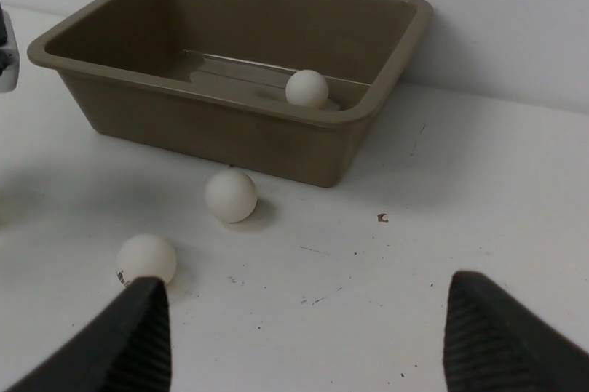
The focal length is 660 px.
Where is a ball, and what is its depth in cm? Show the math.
Pixel: (231, 199)
Opposite edges: (210, 211), (252, 180)
Size in the image = sqrt((252 - 210)^2 + (211 - 180)^2) = 52 px
Actual size: about 3.9 cm
Depth = focal length * actual size / size in the image = 660 * 3.9 / 52 = 49.5 cm
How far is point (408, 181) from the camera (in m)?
0.55
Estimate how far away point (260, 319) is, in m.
0.44
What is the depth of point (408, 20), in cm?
61.7
